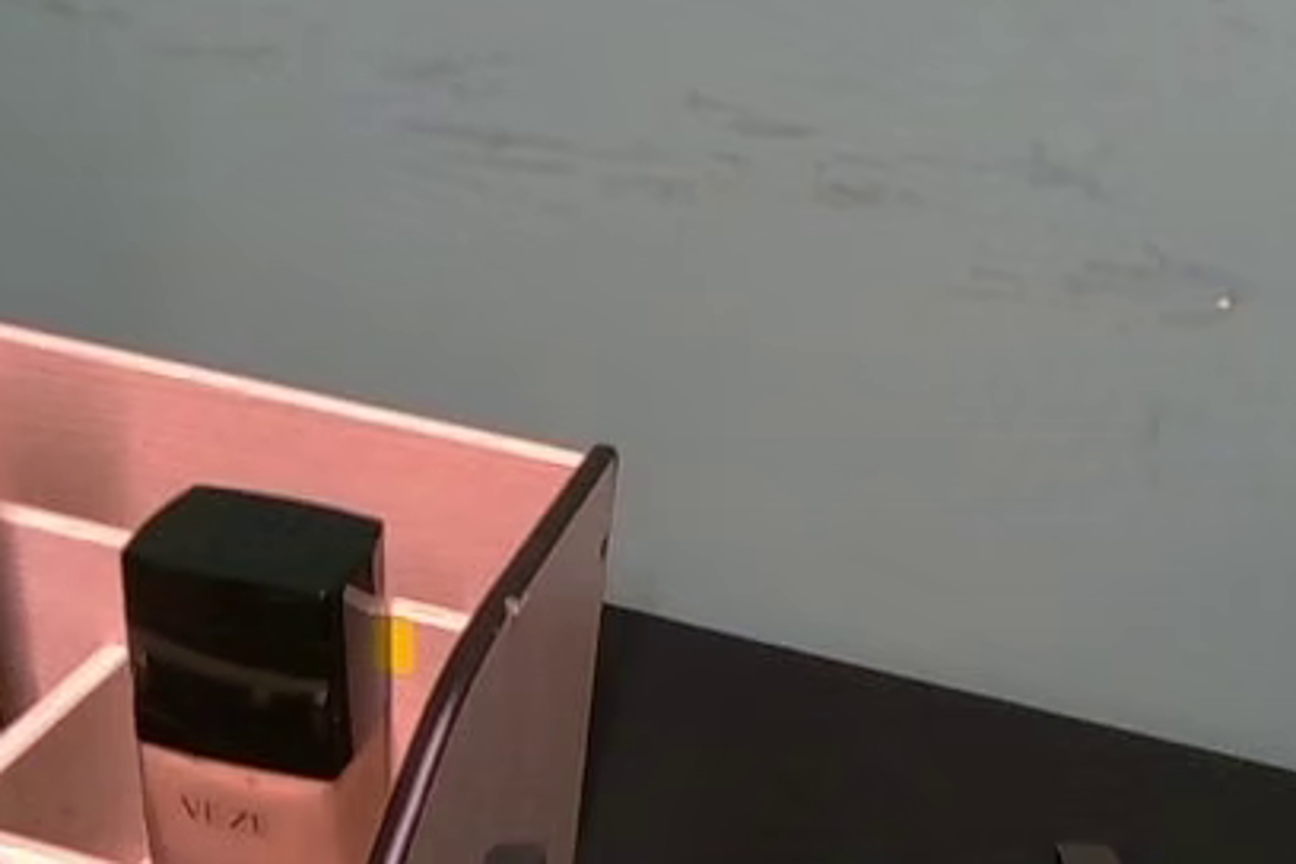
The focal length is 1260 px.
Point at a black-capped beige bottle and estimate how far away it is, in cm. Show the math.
Position in the image: (258, 649)
Opposite edges: (136, 707), (387, 697)
Apparent size = √((387 − 136)² + (707 − 697)²) = 251 px
True size ≈ 4.2 cm
Depth = focal length × true size ÷ apparent size = 1260 × 4.2 ÷ 251 = 21.1 cm
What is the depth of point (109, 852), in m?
0.255
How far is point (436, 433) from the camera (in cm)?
27.7
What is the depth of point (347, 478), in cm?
28.6
